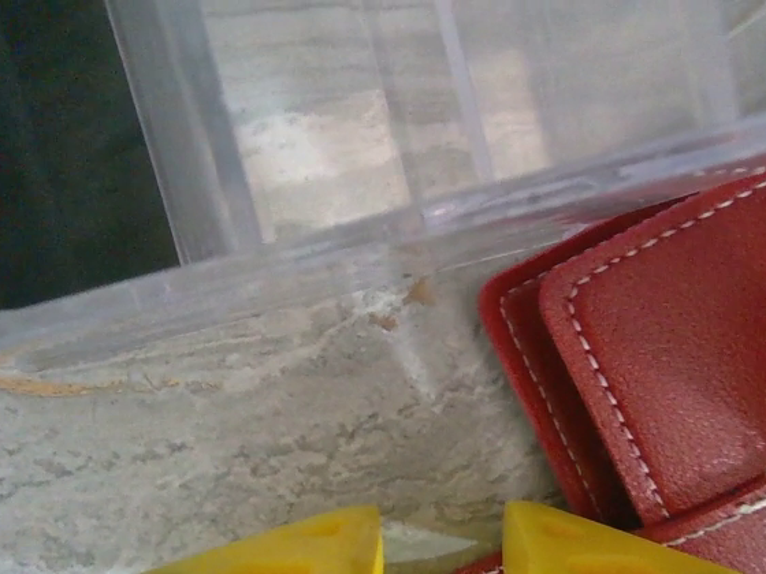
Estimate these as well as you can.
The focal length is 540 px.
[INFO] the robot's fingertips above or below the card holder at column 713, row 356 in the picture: below
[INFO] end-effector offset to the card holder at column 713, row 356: 3.9 cm to the right; 3.5 cm up; 0.1 cm back
